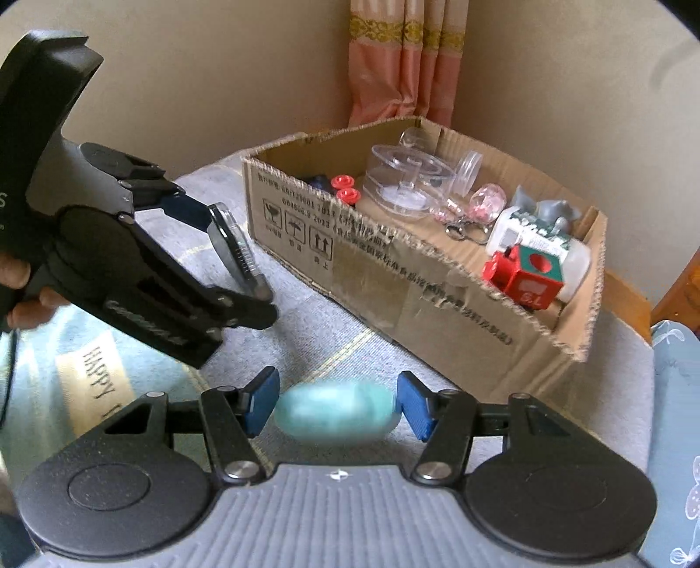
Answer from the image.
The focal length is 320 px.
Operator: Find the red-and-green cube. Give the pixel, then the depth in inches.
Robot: (527,277), 7 in
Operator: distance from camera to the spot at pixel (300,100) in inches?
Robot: 24 in
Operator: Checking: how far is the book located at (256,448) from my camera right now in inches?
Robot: I don't see any book in this image.
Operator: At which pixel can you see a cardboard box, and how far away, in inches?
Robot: (437,289), 6 in
